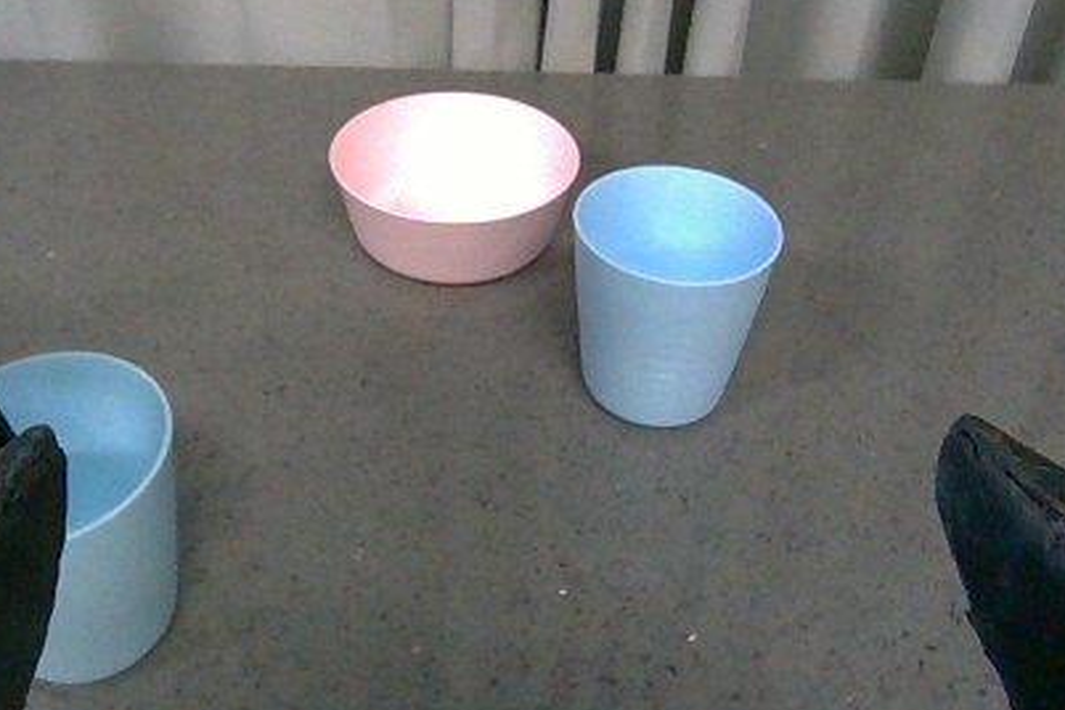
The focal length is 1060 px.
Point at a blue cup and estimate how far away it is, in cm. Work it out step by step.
Location: (679, 242)
Opposite edges: (607, 410), (700, 170)
Apparent size = sqrt((700 - 607)^2 + (410 - 170)^2) = 257 px
Actual size: about 10.3 cm
Distance from the camera = focal length * actual size / apparent size = 1060 * 10.3 / 257 = 42.5 cm
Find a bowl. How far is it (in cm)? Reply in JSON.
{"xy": [454, 181], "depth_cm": 55.9}
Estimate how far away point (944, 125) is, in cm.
63.0
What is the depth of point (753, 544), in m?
0.371
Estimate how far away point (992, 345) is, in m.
0.461
